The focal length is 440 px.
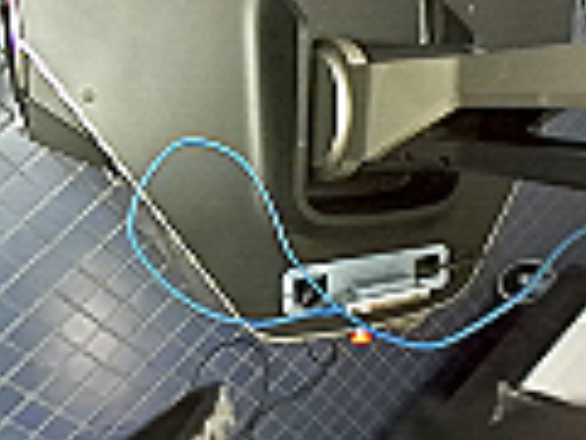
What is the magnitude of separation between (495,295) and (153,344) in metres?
0.86

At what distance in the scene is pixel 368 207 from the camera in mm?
468

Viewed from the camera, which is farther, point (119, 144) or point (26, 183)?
point (26, 183)

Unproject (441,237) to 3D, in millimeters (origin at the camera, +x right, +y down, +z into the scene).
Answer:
(178, 21, 530)

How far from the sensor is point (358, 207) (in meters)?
0.47

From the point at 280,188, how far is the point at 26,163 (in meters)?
0.42

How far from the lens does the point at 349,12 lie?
1.541 feet

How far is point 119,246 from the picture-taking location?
0.70 meters

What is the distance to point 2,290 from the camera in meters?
0.63

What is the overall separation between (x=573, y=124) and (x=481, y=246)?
0.74 metres

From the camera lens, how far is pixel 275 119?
1.325 ft

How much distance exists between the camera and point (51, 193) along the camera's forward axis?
63.3 centimetres

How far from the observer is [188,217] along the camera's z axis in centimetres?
38.9

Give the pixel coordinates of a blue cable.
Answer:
(227, 163)

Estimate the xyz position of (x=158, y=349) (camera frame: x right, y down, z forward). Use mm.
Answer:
(-241, 233, 772)

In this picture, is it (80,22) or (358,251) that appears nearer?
(80,22)

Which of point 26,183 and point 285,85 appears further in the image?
point 26,183

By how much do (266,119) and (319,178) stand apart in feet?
0.24
